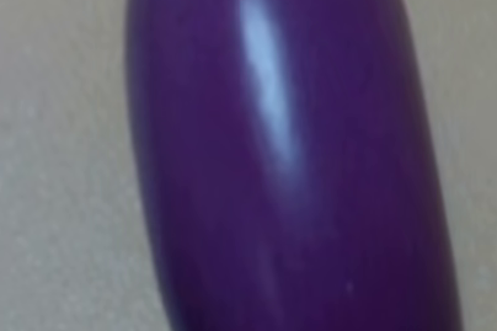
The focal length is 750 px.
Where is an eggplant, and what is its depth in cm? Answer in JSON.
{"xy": [278, 121], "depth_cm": 10.5}
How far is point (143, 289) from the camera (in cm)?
15.3
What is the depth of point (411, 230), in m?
0.111
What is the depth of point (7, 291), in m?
0.154
